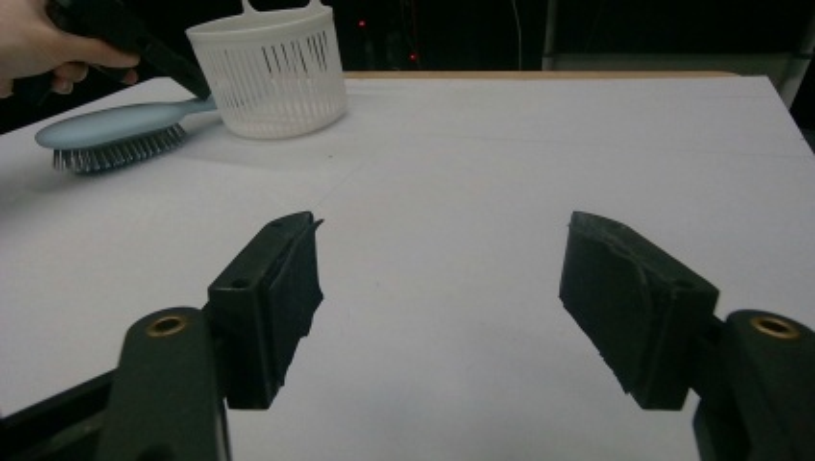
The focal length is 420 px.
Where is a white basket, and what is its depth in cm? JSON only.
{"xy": [268, 52], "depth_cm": 33.1}
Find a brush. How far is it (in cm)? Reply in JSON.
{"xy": [100, 141], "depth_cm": 34.3}
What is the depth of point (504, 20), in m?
1.548
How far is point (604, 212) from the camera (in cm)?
23.3
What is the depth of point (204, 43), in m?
0.339
